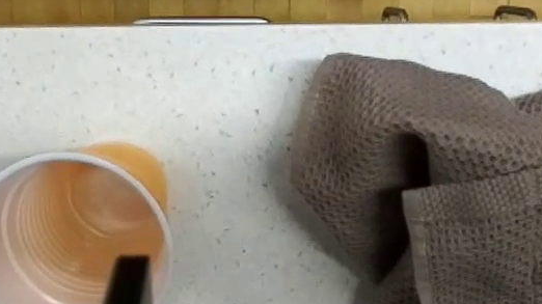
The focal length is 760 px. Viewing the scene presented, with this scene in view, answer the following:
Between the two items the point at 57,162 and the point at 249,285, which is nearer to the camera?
the point at 57,162

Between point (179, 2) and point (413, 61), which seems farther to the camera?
point (179, 2)

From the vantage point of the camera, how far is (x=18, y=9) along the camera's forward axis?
130.9cm

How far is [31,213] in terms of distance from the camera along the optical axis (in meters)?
0.38

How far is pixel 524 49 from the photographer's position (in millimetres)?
432

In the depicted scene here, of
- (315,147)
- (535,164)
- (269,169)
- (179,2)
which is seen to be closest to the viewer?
(535,164)

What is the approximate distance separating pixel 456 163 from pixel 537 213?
0.05 metres

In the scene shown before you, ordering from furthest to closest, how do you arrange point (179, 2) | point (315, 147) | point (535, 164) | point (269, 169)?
point (179, 2) > point (269, 169) > point (315, 147) > point (535, 164)

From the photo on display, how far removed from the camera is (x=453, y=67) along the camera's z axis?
43.3cm

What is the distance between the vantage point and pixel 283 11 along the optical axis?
1.32m

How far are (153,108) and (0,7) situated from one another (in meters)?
0.99

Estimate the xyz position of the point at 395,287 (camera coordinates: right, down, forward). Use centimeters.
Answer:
(6.7, 7.4, 41.5)

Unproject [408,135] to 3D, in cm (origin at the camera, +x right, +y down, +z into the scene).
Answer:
(6.5, -0.8, 37.3)

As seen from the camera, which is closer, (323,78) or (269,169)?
(323,78)

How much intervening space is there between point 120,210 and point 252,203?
0.251 feet

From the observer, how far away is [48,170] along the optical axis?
1.244ft

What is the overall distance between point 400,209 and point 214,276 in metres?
0.12

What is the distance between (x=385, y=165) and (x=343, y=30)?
87 millimetres

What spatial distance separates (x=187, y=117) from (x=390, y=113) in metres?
0.13

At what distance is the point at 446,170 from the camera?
37.1 centimetres

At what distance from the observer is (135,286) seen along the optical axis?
13.8cm

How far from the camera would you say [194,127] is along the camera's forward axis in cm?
43.6

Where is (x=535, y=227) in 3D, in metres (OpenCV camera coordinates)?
(0.128, 0.038, 0.381)
